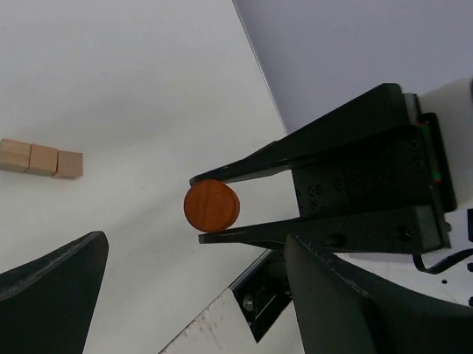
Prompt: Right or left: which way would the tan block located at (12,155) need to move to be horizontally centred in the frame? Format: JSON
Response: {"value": "right"}

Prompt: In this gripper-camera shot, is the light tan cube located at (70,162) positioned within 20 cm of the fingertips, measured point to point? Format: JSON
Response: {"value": false}

